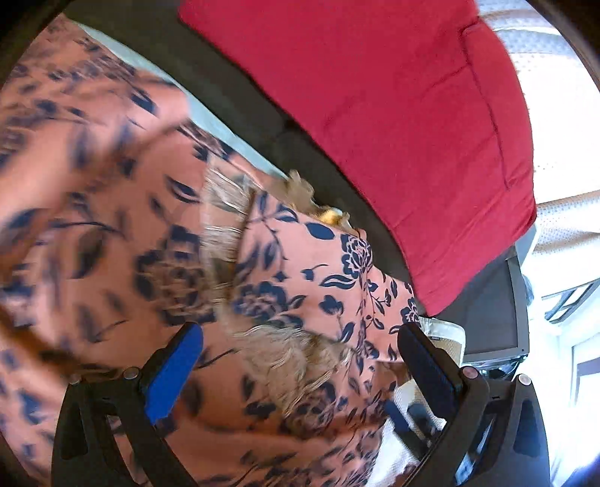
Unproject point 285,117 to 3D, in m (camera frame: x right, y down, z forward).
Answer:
(-0.015, -0.168, 0.245)

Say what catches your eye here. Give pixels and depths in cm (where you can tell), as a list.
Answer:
- beige lace collar [277, 349]
- red cushion [394, 112]: 23.8 cm

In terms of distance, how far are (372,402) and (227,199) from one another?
0.302 meters

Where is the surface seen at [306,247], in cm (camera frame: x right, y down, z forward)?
(0.8, -0.7, 22.0)

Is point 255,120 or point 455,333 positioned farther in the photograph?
point 455,333

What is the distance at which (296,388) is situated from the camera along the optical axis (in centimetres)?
18.4

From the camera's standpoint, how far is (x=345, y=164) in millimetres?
284

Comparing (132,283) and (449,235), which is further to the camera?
(449,235)

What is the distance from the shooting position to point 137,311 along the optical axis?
12.1 cm

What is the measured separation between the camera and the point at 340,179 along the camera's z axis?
1.002 ft

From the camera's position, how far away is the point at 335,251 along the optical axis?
23.8cm

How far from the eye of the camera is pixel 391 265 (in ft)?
1.395

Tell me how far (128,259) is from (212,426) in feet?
0.414

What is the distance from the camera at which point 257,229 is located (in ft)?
0.661

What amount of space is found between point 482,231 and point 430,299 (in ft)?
0.735

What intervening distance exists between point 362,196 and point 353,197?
0.014 metres

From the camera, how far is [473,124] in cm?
25.1

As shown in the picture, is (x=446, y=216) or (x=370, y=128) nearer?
(x=370, y=128)
